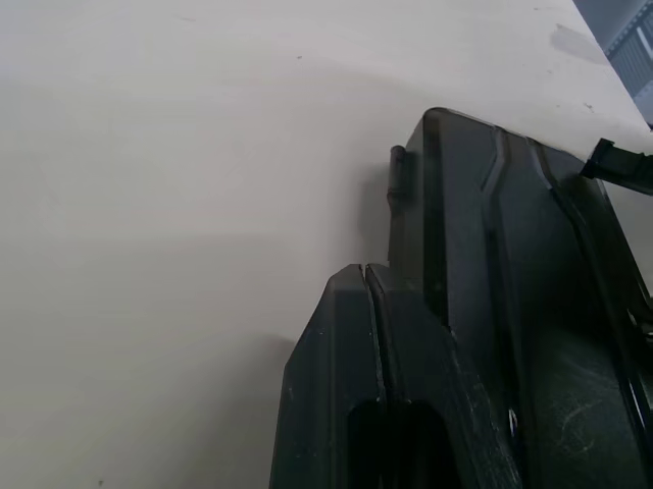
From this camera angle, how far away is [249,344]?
105 mm

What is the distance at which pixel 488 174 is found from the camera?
133 mm

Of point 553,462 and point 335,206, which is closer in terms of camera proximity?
point 553,462

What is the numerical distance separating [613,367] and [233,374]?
9.7 centimetres

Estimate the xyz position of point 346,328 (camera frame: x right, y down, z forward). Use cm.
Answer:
(0.3, 1.4, 6.7)

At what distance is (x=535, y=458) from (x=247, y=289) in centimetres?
7.9

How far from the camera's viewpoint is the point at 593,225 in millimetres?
136

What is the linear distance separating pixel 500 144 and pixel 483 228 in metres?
0.047

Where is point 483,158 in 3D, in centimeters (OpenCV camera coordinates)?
(5.4, -3.0, 13.7)

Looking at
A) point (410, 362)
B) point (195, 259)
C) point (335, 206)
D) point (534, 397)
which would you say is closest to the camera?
point (410, 362)

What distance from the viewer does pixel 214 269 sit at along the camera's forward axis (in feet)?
0.377

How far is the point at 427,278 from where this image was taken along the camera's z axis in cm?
10.1

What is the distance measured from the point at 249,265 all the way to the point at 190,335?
0.027 meters

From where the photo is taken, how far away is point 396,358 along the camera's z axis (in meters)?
0.062

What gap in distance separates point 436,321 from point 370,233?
0.073m

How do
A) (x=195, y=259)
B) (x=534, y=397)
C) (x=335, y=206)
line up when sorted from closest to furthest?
(x=534, y=397)
(x=195, y=259)
(x=335, y=206)

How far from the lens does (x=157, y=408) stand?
91 millimetres

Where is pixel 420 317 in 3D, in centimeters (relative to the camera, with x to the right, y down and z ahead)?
(1.7, 1.3, 7.0)

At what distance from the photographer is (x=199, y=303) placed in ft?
0.356

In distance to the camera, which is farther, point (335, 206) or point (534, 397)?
point (335, 206)

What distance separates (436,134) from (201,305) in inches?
3.73

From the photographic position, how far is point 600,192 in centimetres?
14.7
